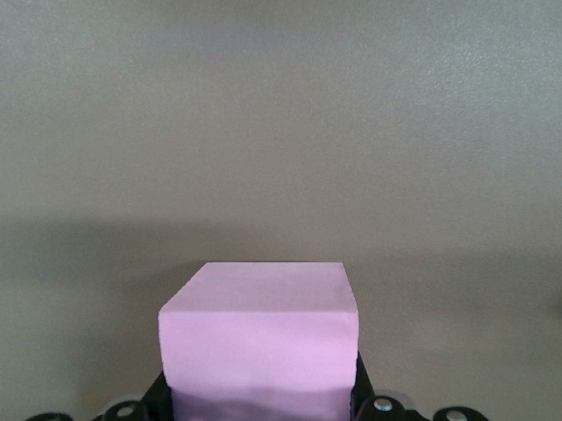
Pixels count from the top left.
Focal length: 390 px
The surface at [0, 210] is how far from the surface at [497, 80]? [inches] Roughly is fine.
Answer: 10 inches
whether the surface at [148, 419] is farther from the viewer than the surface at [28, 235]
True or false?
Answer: false
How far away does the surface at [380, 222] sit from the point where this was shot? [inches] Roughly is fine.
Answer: 7 inches
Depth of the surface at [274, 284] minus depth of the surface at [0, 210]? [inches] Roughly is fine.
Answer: -2 inches
